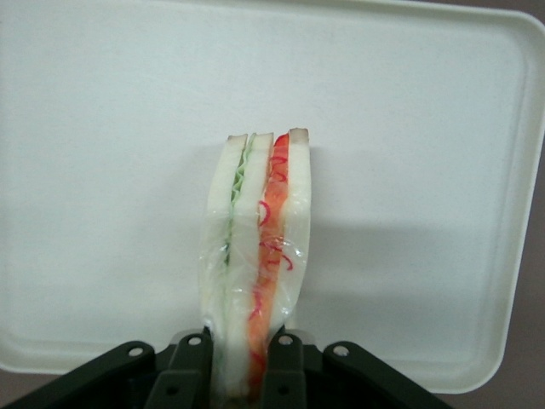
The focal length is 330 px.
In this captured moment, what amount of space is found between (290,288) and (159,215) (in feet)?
0.440

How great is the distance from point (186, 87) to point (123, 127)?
0.051 m

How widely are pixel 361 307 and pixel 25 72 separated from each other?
0.278 metres

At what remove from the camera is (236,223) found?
13.7 centimetres

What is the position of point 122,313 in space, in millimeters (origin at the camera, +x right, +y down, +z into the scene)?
(-110, 75, 238)

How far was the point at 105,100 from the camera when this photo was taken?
0.218 m

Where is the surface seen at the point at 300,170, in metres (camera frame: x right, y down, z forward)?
(0.012, -0.017, 0.151)

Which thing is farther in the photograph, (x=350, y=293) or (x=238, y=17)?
(x=350, y=293)

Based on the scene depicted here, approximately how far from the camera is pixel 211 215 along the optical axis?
0.141 meters

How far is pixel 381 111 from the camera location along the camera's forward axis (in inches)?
8.80

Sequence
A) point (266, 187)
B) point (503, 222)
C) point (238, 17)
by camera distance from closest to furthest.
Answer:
point (266, 187), point (238, 17), point (503, 222)

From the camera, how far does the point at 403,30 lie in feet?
0.711

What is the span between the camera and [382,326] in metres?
0.244

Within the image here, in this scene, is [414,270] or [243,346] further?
[414,270]

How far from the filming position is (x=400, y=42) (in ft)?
0.714

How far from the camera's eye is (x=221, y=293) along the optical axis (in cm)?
13.1

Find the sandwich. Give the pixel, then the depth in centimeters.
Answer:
(260, 246), 13.5 centimeters

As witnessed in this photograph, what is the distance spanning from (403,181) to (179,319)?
0.188 m
